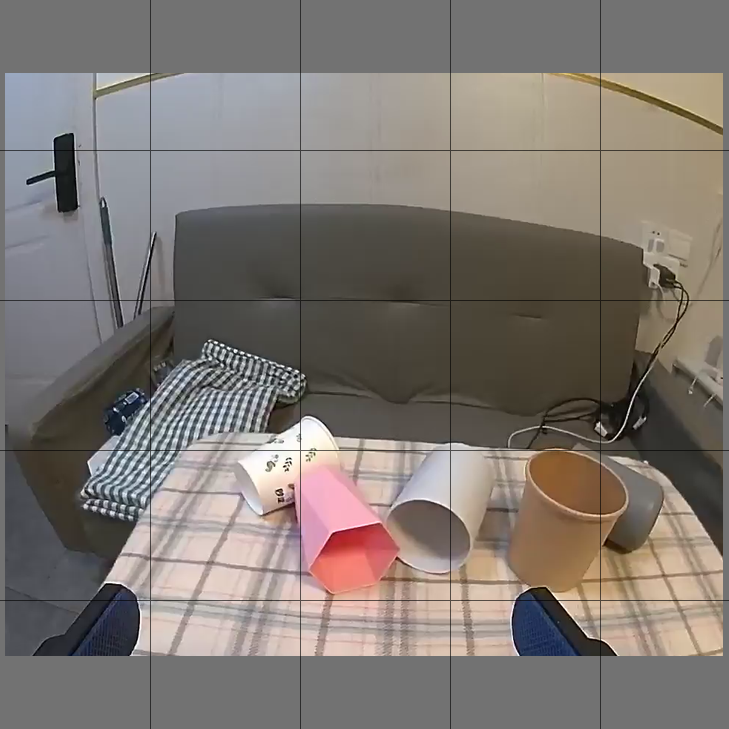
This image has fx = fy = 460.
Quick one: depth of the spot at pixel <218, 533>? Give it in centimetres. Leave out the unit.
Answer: 35.4
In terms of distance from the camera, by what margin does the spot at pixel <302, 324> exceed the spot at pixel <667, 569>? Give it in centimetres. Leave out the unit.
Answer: 73.5
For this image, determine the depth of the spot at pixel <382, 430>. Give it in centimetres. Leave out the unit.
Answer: 93.7
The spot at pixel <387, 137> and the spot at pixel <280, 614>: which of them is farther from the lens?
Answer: spot at pixel <387, 137>
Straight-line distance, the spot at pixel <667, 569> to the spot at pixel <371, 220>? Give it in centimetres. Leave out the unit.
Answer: 88.4
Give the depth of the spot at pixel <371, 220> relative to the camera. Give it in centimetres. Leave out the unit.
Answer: 100.5
